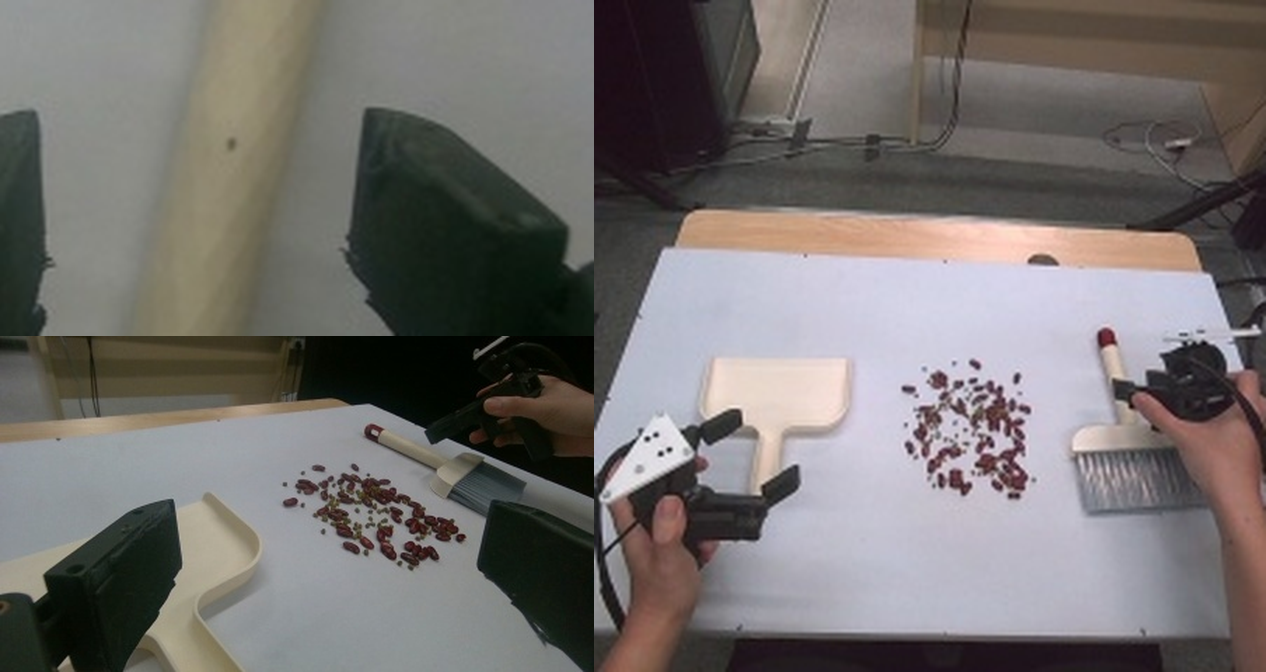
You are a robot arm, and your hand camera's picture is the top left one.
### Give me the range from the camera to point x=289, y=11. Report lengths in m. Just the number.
0.143

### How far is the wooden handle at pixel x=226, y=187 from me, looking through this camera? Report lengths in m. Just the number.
0.130

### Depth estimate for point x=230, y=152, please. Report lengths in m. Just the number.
0.132

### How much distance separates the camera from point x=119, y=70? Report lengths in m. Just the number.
0.156

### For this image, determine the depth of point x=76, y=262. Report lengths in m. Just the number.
0.140

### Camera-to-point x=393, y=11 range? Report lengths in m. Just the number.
0.168

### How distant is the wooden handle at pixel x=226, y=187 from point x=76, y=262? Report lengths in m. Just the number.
0.037

